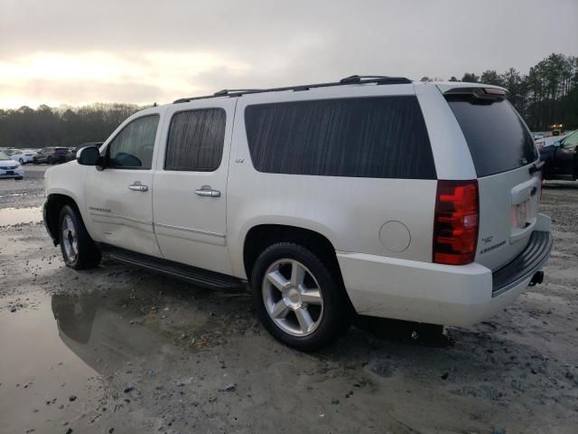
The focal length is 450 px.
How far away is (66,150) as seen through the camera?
124 feet

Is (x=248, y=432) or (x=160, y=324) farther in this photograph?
(x=160, y=324)

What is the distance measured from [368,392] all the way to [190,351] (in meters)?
1.40

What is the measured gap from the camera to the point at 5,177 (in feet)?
69.8

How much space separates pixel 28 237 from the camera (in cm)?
757

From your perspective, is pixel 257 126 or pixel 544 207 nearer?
pixel 257 126

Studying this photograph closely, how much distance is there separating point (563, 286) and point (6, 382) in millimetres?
5094

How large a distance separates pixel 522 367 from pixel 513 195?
120cm

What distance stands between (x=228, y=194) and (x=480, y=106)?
1963 mm

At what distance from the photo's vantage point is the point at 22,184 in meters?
18.5

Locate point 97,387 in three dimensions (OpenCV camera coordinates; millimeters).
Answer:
(-1276, 1132, 2969)

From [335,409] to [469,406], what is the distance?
31.7 inches

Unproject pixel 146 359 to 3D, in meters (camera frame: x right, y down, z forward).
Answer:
(-1.06, 1.06, 3.33)

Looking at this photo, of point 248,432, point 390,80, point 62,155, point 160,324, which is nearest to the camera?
point 248,432

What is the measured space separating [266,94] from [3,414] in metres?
2.82

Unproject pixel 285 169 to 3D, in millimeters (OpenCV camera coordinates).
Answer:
(-23, -350, 3291)

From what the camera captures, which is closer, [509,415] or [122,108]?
[509,415]

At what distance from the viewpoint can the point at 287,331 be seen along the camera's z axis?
341 centimetres

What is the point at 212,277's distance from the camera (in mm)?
3957

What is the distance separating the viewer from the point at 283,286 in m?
3.36

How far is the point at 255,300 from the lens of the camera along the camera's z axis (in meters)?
3.57

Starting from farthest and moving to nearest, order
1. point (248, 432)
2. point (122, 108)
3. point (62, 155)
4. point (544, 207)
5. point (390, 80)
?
point (122, 108) → point (62, 155) → point (544, 207) → point (390, 80) → point (248, 432)

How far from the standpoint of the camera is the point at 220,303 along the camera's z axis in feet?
14.6
